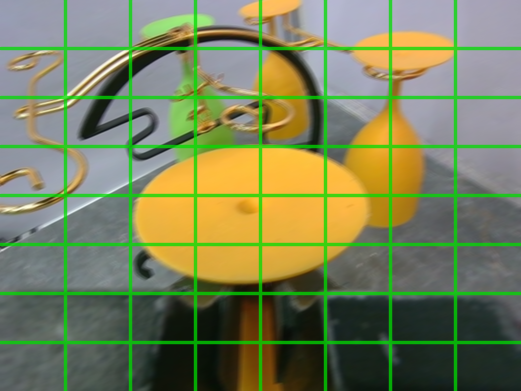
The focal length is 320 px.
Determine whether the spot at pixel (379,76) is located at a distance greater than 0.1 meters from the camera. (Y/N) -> Y
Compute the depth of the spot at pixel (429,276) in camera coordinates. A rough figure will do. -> 0.37 meters
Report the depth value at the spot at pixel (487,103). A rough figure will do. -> 0.39 meters
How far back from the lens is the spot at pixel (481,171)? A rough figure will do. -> 0.44 meters
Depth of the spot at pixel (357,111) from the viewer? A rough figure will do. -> 0.62 meters
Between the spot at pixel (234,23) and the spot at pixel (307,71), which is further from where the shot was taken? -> The spot at pixel (234,23)
